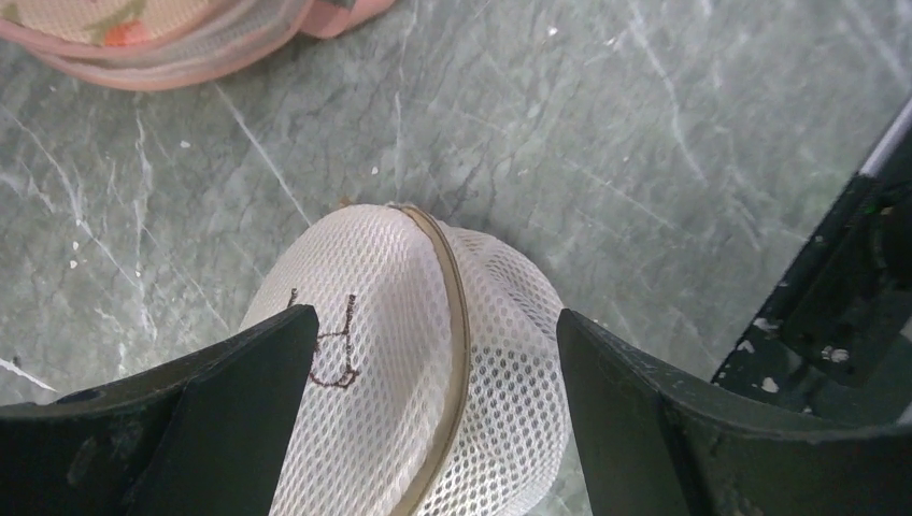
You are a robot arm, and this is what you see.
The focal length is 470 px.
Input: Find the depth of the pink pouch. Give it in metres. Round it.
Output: 0.22
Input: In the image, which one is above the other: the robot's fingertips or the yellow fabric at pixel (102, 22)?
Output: the yellow fabric at pixel (102, 22)
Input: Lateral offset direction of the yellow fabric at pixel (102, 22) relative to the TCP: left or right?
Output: left
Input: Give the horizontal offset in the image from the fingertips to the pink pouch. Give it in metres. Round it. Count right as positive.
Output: -0.15
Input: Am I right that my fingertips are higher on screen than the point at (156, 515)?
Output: yes
